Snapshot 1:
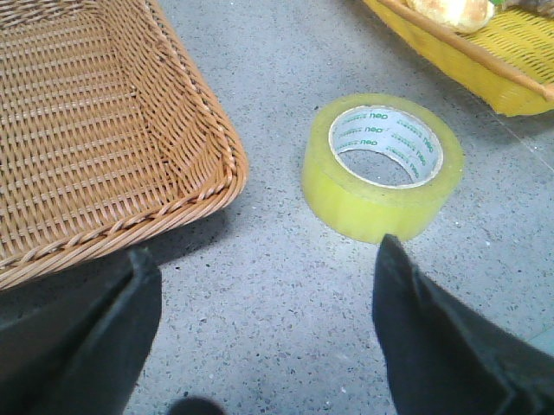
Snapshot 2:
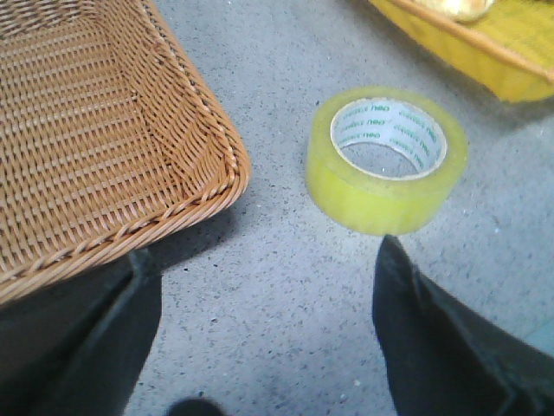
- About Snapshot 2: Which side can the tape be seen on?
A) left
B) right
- B) right
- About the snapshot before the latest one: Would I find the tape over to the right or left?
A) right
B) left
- A) right
